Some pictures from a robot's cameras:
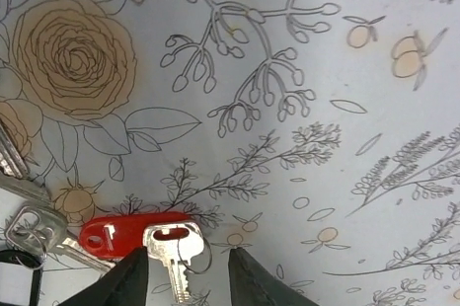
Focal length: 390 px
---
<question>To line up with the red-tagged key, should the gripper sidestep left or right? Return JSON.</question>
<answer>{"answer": "left"}</answer>
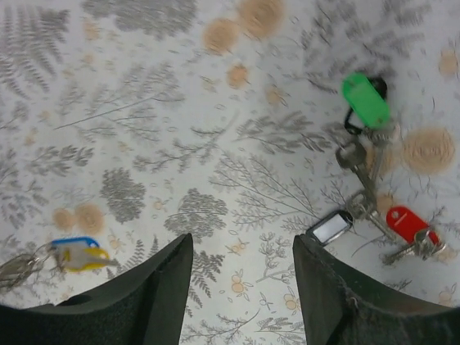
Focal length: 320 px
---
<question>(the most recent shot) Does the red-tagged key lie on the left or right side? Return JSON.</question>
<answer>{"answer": "right"}</answer>
